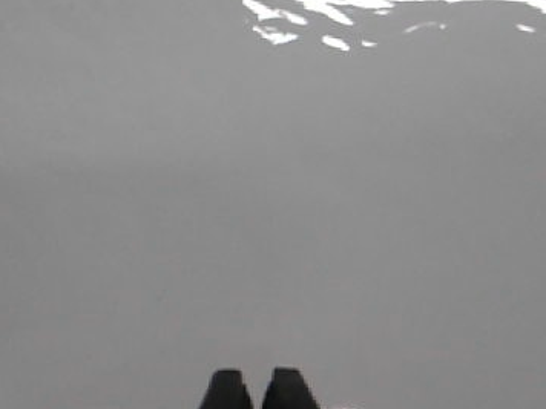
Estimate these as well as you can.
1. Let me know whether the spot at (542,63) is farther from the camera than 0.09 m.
yes
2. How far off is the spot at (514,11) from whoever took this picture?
The distance between the lens and the spot at (514,11) is 0.163 m.
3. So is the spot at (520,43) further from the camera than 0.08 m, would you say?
yes
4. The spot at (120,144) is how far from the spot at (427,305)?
The Euclidean distance from the spot at (427,305) to the spot at (120,144) measures 0.071 m.
